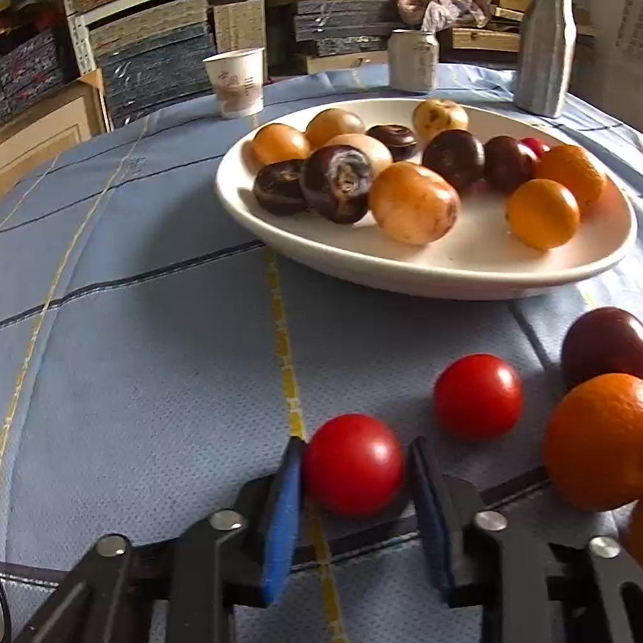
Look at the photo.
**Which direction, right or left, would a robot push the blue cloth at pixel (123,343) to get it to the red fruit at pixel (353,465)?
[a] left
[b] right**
b

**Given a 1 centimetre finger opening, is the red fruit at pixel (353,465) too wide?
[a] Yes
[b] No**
a

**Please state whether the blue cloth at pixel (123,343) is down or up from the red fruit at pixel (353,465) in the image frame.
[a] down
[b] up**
b

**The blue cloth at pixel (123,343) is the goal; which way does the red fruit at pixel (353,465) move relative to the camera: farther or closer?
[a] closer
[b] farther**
b

